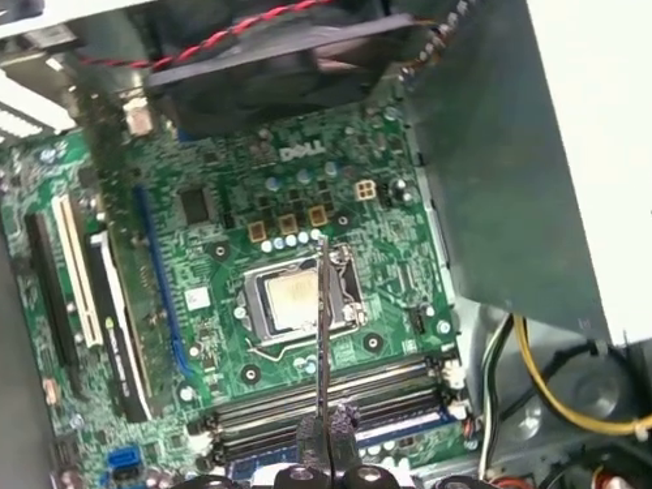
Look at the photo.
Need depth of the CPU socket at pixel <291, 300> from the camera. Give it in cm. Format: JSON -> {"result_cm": 30.2}
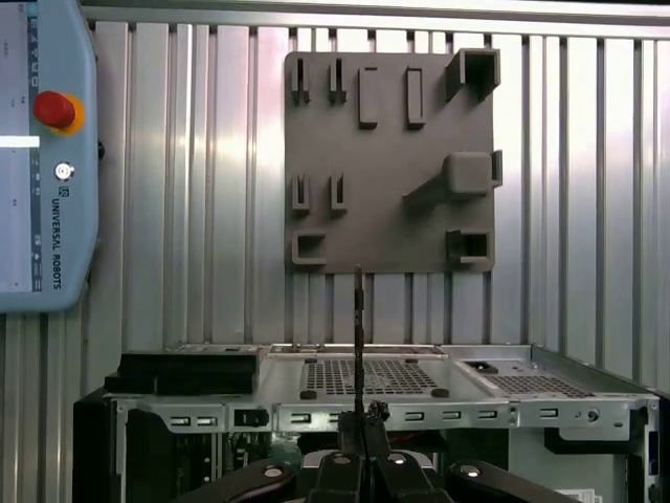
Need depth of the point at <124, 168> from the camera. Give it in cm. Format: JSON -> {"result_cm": 40.2}
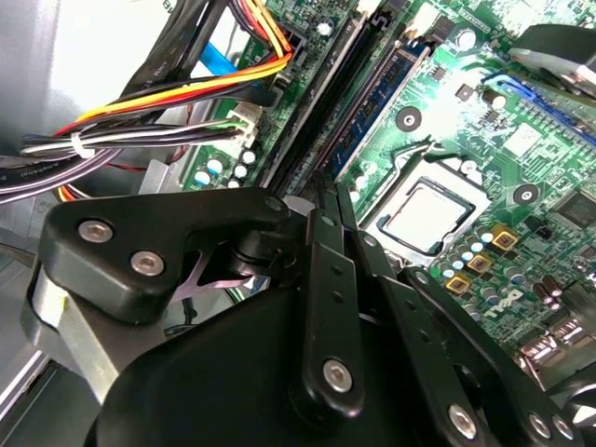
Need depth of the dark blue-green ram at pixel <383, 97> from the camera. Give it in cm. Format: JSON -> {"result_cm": 16.4}
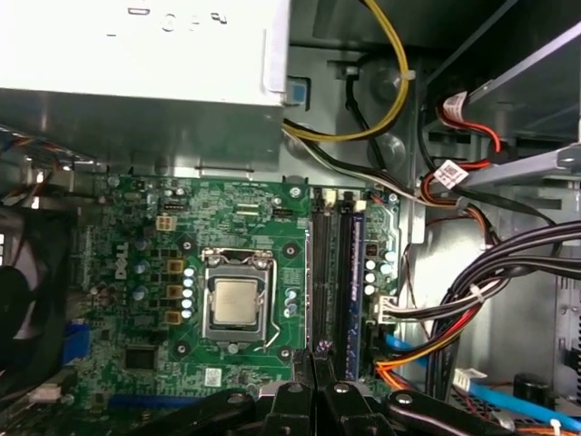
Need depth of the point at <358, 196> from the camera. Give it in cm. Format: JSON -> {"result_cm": 26.7}
